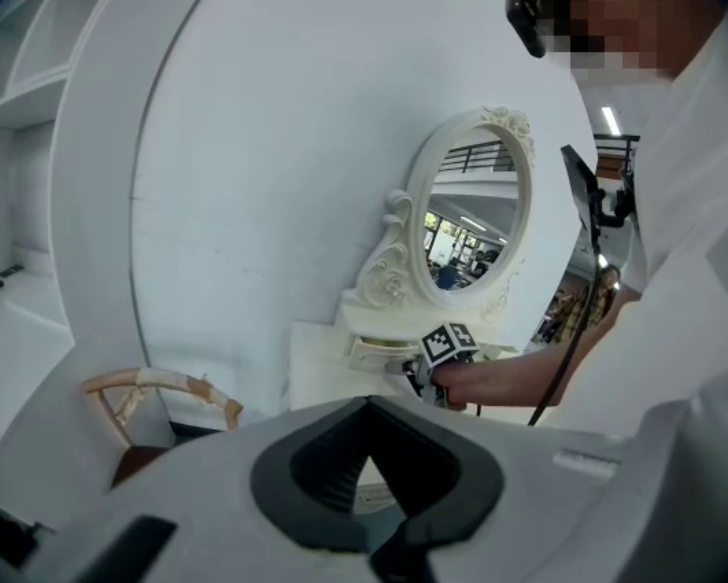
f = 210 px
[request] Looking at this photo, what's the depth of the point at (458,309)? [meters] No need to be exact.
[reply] 0.75 m
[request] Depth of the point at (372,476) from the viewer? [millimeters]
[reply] 262 mm
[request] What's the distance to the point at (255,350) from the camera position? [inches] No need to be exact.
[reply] 25 in
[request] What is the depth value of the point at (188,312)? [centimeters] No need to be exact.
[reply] 51 cm
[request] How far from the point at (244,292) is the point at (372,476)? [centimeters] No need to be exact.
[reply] 55 cm
